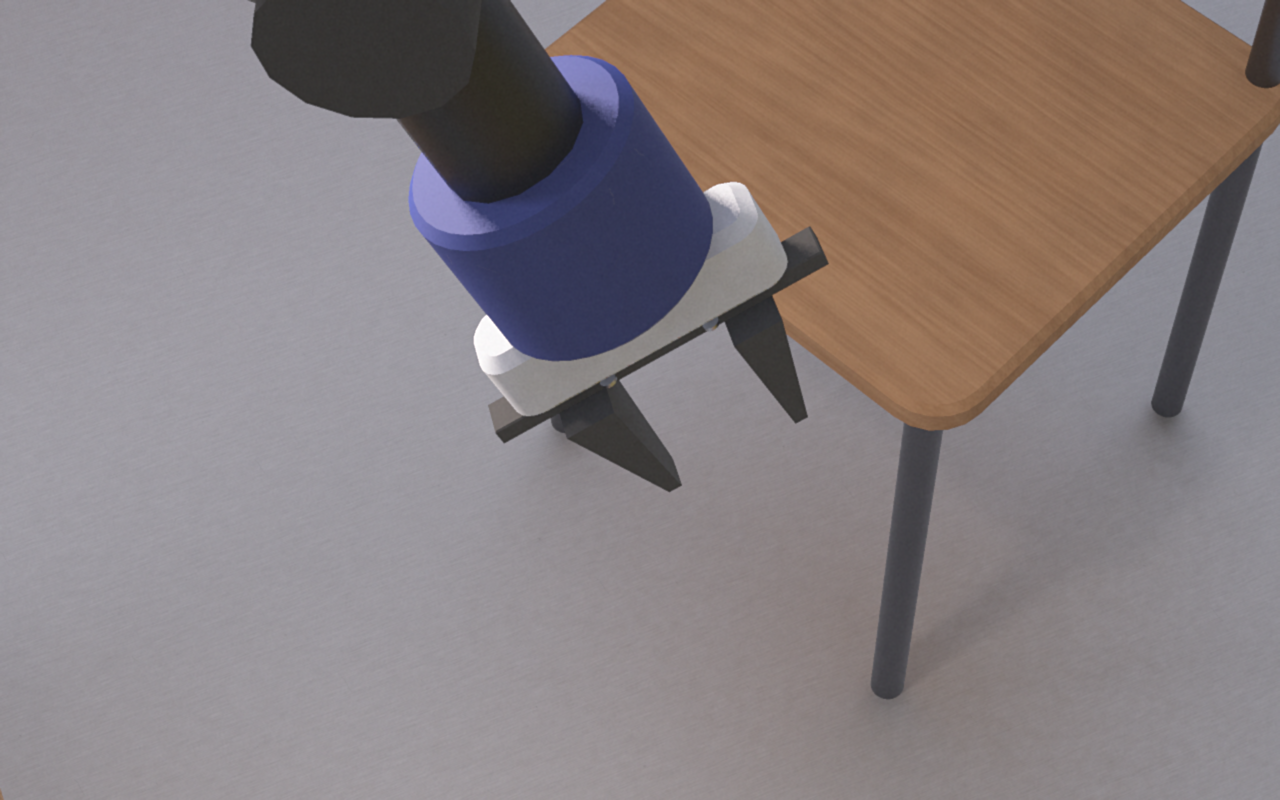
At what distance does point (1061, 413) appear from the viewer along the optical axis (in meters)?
2.232

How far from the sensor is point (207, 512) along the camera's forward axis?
2.197 m

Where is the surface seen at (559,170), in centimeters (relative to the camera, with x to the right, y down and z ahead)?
(-2.1, -6.0, 65.0)

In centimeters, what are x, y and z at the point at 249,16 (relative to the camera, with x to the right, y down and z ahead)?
(-39.1, -38.4, 250.1)

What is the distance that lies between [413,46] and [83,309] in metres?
1.774

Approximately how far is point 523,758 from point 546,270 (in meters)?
1.452

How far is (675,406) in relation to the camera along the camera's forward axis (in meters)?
2.245

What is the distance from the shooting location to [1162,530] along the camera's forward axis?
2166 mm

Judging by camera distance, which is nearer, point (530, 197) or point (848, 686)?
point (530, 197)

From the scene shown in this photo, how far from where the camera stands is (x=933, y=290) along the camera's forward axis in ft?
5.737

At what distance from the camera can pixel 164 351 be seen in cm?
228.9

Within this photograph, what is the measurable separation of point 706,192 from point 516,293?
0.237ft

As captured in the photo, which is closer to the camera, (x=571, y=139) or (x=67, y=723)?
(x=571, y=139)

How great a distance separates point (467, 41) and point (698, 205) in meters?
0.105

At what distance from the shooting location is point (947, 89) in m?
1.844

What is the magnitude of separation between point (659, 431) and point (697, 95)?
0.461 m

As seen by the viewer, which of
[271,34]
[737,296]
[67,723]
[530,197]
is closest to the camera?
[271,34]

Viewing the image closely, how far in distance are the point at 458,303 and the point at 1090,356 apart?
1.903 feet

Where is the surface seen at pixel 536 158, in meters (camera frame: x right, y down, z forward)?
(-0.027, -0.062, 0.646)

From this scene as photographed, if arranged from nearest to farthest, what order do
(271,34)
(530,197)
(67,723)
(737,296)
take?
(271,34) → (530,197) → (737,296) → (67,723)

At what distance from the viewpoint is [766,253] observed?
69.6 centimetres

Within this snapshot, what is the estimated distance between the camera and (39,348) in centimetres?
229.4
